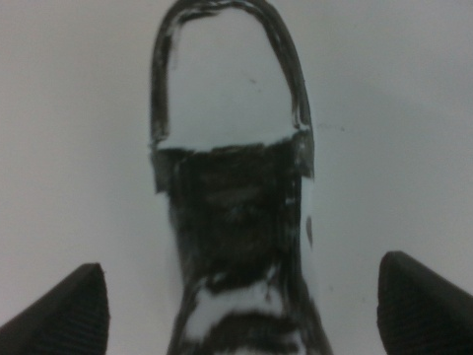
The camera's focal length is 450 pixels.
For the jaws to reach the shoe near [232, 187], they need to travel 0.1 inches to the left, 0.9 inches up and 0.7 inches forward.
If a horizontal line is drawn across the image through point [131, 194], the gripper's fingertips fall below it.
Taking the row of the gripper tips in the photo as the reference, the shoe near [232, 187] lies above it.
